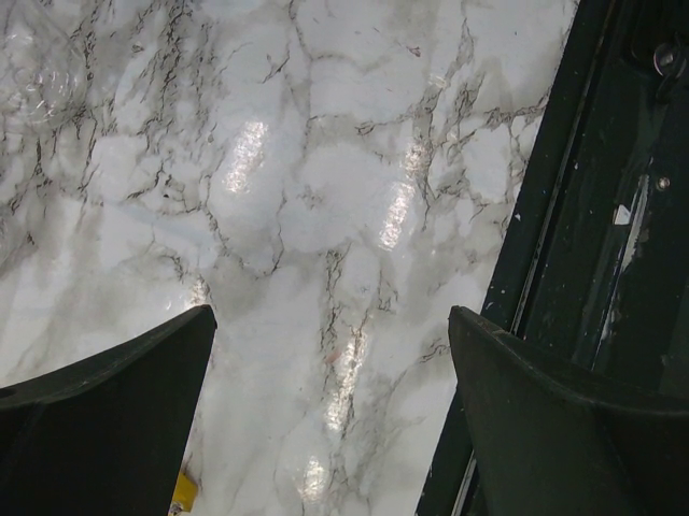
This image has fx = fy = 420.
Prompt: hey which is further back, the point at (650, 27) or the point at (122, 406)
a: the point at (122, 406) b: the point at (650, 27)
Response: b: the point at (650, 27)

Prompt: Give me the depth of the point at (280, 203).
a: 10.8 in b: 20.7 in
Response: a: 10.8 in

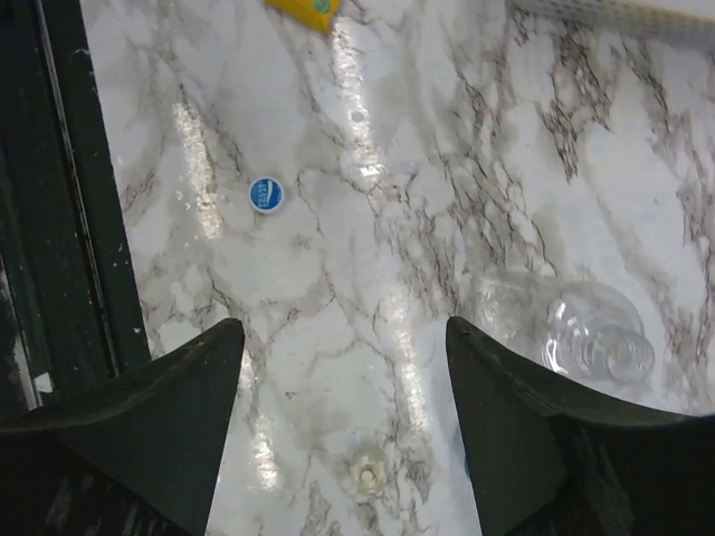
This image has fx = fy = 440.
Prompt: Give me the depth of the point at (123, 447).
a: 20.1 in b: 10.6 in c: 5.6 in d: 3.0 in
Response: d: 3.0 in

